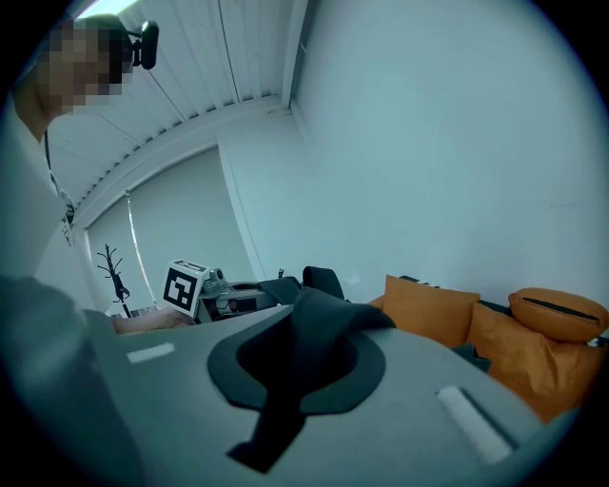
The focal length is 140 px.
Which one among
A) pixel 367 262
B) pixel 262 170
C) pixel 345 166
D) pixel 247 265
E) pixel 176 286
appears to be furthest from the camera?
pixel 247 265

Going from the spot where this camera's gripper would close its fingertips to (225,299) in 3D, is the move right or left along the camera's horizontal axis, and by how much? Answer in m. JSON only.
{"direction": "left", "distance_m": 0.114}

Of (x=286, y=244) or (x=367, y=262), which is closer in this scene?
(x=367, y=262)

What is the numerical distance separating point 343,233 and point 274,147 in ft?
4.419

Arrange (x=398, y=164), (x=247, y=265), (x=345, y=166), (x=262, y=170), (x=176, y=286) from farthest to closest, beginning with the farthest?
(x=247, y=265) → (x=262, y=170) → (x=345, y=166) → (x=398, y=164) → (x=176, y=286)

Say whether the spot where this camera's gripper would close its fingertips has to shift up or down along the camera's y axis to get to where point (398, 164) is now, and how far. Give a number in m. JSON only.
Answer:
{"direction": "up", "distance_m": 0.472}

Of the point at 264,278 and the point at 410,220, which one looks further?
the point at 264,278

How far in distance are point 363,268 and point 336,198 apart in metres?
0.796

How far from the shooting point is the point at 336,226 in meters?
1.685

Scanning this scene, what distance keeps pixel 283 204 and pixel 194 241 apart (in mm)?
1315

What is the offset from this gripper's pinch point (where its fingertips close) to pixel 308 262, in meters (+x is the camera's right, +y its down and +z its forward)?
(0.066, 0.215, 1.612)

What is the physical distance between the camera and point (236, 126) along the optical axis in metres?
1.497

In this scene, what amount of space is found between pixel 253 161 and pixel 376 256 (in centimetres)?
169.6

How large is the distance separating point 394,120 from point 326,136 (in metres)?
0.823

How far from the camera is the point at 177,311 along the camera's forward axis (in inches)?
6.85

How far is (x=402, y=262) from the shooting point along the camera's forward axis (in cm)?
84.4

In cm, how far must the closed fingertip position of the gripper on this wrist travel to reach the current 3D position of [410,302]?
78.2

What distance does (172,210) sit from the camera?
1603mm

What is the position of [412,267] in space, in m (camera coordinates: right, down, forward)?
(0.680, 0.169, 0.768)

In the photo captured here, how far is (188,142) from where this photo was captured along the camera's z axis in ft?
4.633

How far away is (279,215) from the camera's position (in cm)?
164.6

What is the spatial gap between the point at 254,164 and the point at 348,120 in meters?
1.172

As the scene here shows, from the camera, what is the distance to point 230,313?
201mm

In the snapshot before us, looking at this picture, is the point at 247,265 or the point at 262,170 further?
the point at 247,265

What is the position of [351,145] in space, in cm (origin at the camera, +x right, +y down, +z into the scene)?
(36.4, -73.2, 95.0)

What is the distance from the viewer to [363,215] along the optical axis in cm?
112.9

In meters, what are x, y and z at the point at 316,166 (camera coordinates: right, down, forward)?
(0.152, -0.897, 1.628)
